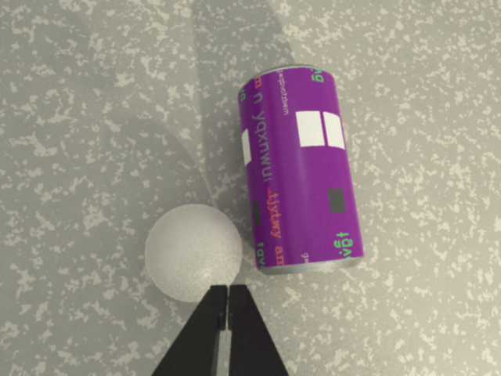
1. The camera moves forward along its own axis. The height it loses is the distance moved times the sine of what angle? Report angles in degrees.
73
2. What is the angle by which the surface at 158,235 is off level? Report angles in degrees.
52
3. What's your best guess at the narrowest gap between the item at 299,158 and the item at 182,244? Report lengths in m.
0.008
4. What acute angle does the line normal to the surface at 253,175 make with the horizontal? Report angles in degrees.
15
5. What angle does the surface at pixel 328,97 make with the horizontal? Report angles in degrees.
29
